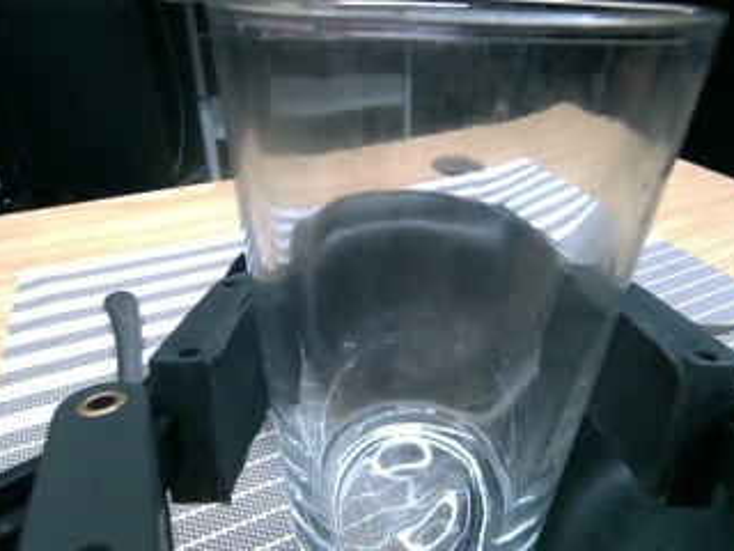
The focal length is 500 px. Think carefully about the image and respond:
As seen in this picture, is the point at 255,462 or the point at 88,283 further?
the point at 88,283

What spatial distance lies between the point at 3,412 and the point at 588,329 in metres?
0.274

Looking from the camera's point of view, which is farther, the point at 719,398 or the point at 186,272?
the point at 186,272

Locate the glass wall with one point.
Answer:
[459,285]

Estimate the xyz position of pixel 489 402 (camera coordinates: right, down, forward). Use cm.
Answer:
(1.8, 1.9, 7.4)

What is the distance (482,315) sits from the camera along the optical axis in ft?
0.219

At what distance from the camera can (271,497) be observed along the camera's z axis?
20.3 cm

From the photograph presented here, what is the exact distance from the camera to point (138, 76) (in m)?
1.372

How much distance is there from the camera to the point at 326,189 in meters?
0.061

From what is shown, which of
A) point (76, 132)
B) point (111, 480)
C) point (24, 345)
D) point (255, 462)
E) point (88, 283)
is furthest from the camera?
point (76, 132)

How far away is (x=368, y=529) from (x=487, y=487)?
0.071ft

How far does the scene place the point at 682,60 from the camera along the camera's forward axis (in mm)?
53

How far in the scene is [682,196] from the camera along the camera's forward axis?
1.470 ft

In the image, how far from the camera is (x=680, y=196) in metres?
0.448

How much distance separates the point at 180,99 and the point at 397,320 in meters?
1.882

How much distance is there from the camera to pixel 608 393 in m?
0.084

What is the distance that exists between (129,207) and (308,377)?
0.406 metres

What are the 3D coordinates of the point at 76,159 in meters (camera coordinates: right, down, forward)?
(-0.935, -0.373, 1.608)
